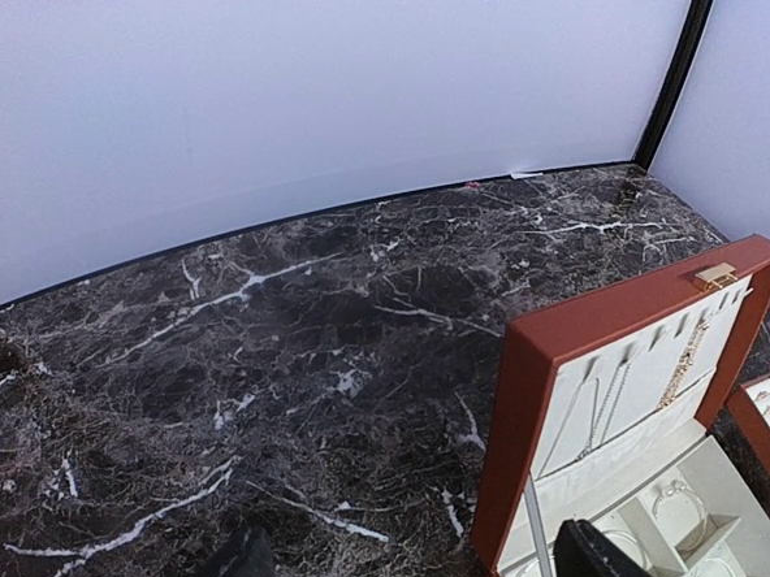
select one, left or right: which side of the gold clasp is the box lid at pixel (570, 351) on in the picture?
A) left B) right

A) left

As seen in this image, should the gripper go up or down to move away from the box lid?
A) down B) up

A) down

